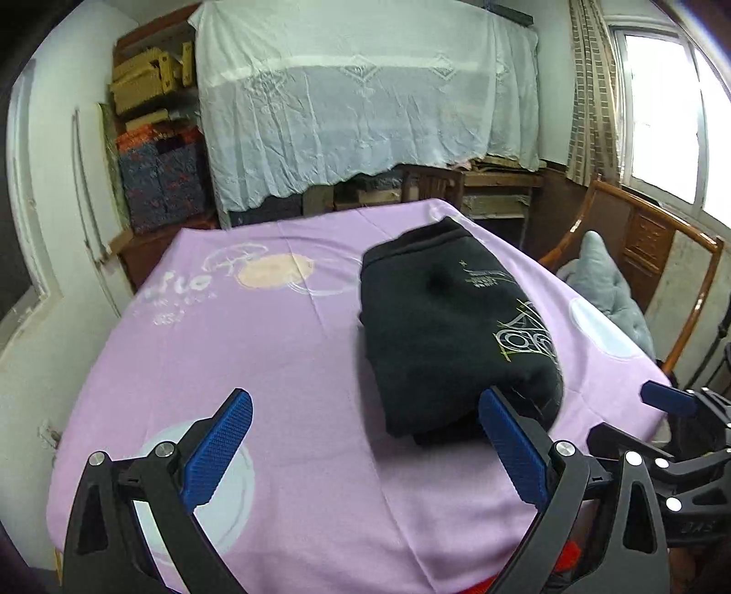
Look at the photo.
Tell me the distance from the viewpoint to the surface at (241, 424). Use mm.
It's 99 mm away.

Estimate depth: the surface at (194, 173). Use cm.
The surface at (194, 173) sits about 113.0 cm away.

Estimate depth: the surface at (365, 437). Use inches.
About 8.6 in.

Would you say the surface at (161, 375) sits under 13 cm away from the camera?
No.

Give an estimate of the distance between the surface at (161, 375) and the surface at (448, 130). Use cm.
About 150.2 cm, straight-line.

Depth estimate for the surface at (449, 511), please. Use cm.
Estimated at 15.8 cm.

